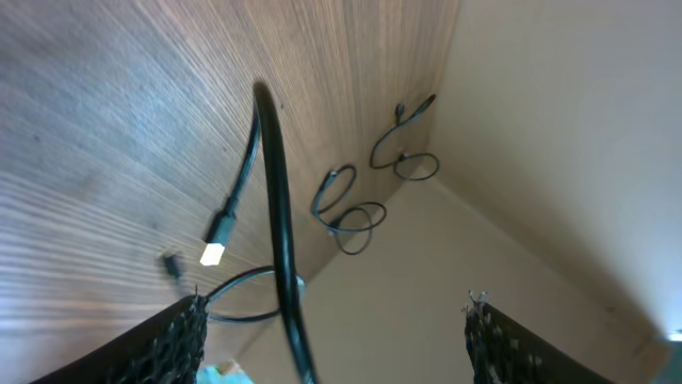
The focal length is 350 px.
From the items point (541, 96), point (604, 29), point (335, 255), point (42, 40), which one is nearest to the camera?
point (42, 40)

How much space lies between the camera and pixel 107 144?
0.244m

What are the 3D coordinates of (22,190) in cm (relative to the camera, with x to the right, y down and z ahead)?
(-20.6, -0.2, 22.1)

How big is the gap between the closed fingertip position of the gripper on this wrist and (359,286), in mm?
915

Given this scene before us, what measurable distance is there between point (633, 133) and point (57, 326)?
0.728 metres

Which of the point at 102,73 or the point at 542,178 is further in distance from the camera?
the point at 542,178

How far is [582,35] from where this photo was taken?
1.401 feet

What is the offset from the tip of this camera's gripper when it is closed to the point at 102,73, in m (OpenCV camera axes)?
(-0.147, -0.108, 0.116)

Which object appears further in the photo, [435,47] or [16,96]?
[435,47]

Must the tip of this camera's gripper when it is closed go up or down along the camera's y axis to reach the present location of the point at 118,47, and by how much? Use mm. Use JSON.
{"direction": "up", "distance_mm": 122}

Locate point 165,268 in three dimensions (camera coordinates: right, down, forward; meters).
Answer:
(-0.206, 0.088, 0.403)

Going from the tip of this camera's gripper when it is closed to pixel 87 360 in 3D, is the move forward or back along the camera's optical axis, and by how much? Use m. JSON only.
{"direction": "back", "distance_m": 0.036}

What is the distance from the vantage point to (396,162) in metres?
0.840

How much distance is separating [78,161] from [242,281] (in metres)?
0.410

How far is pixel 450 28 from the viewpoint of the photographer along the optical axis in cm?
55.7

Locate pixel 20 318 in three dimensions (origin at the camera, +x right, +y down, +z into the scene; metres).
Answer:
(-0.272, 0.106, 0.290)

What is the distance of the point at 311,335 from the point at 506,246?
0.595 metres

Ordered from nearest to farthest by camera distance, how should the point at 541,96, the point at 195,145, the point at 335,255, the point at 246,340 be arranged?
the point at 195,145, the point at 541,96, the point at 246,340, the point at 335,255

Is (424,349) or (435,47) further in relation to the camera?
(424,349)

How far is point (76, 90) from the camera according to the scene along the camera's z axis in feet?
0.676

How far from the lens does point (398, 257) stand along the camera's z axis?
0.990 meters

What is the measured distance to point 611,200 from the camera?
60.0 centimetres

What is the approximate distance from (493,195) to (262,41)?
2.495 ft

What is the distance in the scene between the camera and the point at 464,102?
0.697m

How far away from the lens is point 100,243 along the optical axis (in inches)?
11.85

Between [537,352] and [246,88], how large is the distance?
30.1 cm

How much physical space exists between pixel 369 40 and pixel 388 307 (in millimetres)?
741
